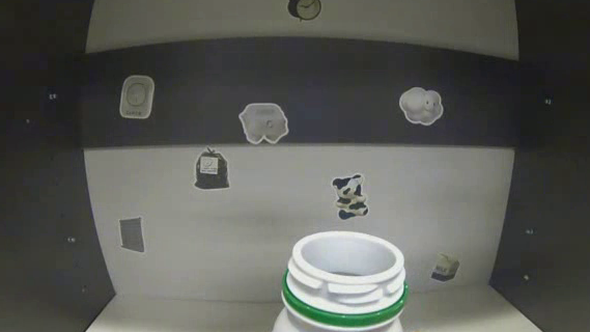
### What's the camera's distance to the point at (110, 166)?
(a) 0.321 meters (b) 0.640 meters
a

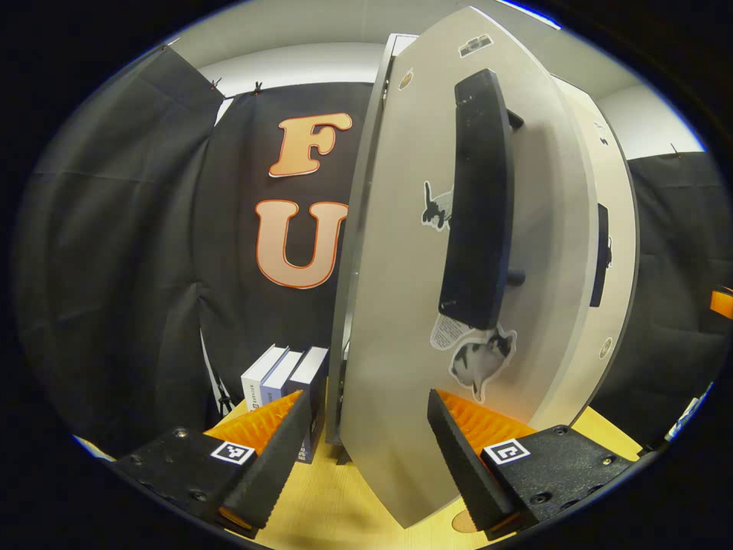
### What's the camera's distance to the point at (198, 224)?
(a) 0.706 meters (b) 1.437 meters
a

